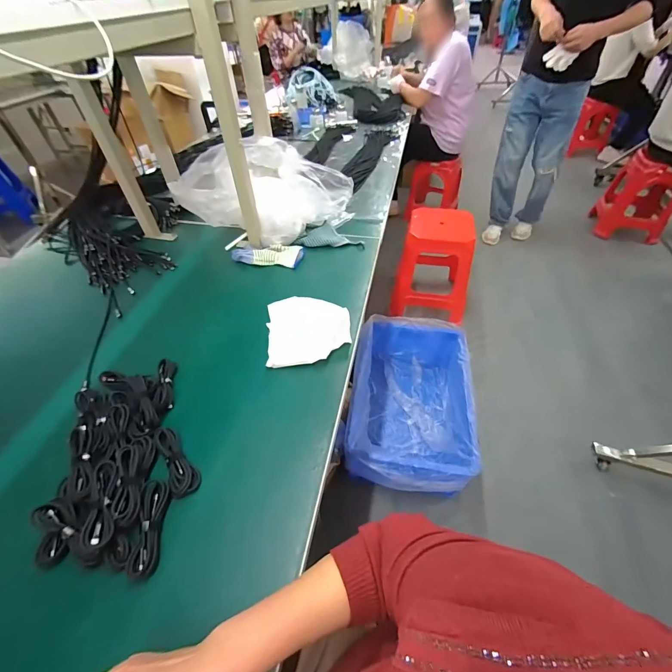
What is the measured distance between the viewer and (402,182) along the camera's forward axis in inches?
94.70

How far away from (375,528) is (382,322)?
1060 mm

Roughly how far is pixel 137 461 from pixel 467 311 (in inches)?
64.31

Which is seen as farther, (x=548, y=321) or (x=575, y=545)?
(x=548, y=321)

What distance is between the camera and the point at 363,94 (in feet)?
6.479

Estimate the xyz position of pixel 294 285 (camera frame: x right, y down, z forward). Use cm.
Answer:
(-11.4, -13.9, 86.6)

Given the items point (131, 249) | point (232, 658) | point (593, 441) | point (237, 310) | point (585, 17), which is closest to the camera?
point (232, 658)

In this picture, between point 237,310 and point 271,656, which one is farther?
point 237,310

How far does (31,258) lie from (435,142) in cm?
211.1

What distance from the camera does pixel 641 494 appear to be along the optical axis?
1.097 metres

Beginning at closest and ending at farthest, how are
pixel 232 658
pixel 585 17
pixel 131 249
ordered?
pixel 232 658 < pixel 131 249 < pixel 585 17

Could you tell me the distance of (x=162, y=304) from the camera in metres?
0.754

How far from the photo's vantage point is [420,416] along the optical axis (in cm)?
135.1

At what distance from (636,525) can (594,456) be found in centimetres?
23.0

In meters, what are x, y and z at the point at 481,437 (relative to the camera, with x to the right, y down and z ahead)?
(0.644, 0.450, 1.415)

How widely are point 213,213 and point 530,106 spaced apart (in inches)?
73.75

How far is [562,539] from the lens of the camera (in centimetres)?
113.1

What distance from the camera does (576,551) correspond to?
1095 mm

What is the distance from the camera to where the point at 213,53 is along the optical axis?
590mm

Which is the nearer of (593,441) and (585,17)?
(593,441)

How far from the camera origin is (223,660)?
0.257m

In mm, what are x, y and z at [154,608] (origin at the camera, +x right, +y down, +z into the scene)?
(-219, 329, 384)

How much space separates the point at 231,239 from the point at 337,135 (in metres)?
0.961
